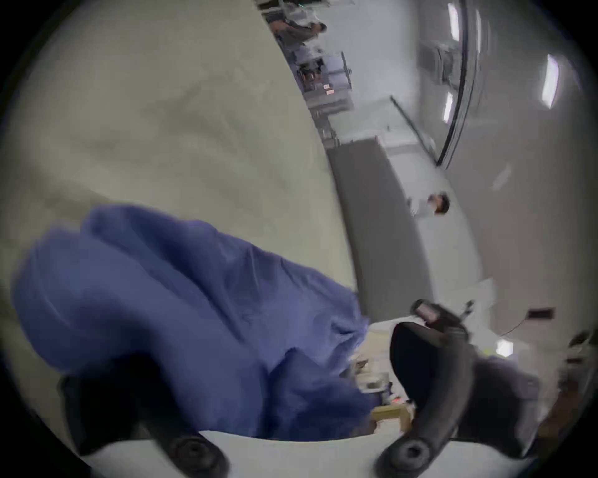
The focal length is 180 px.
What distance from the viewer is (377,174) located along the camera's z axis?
1188 mm

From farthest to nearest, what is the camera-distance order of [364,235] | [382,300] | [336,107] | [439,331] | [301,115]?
[336,107]
[364,235]
[382,300]
[301,115]
[439,331]

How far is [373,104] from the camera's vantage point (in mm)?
5817

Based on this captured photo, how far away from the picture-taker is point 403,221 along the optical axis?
3.323 feet

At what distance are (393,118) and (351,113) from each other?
7.215ft

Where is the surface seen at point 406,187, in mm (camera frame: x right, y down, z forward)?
(4453, -2178, 6338)

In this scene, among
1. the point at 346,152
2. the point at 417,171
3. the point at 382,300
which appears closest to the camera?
the point at 382,300

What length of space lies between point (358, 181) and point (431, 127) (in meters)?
8.049

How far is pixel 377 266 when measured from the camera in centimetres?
100.0

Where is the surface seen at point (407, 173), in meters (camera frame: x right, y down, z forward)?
(4.698, -2.876, 6.481)

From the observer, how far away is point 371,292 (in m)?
0.969

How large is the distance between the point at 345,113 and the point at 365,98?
117.1cm

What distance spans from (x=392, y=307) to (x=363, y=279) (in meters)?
0.247

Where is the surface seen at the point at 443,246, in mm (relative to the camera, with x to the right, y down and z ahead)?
(4944, 239, 4795)

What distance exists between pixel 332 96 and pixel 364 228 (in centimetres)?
654.4

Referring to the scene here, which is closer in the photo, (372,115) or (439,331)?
(439,331)

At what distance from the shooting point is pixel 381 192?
1131mm

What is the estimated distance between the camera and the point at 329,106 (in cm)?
515.6

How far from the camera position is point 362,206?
115.3 centimetres

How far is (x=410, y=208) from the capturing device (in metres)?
1.053

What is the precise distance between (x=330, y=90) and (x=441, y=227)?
653.0 centimetres

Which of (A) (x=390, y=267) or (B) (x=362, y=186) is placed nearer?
(A) (x=390, y=267)

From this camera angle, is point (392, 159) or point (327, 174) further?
point (392, 159)
